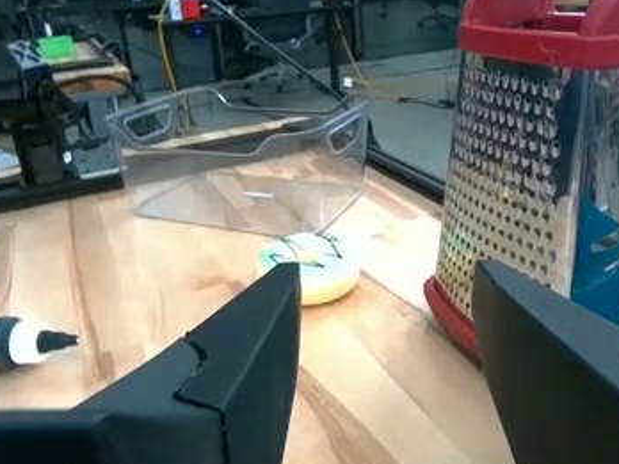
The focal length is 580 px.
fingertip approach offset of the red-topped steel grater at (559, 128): 17.8 cm.
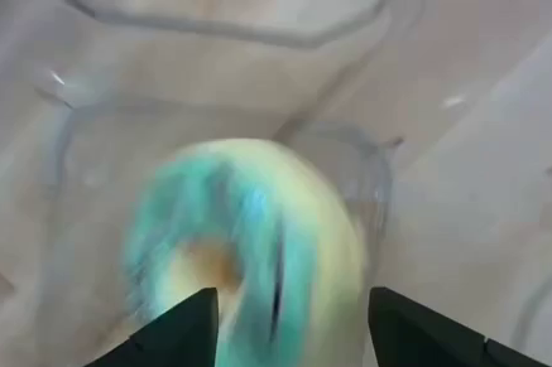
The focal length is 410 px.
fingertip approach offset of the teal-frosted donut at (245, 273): 3.9 cm.
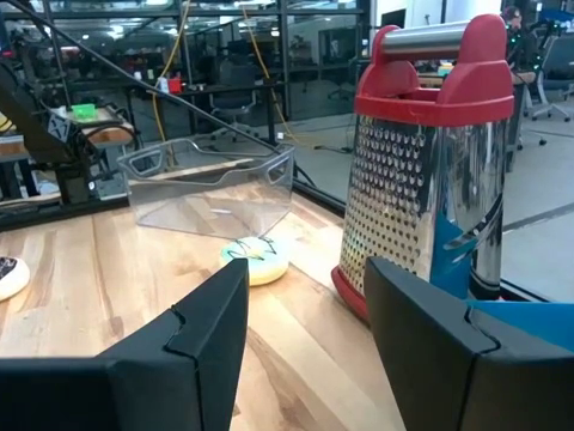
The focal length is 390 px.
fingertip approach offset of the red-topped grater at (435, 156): 17.4 cm.
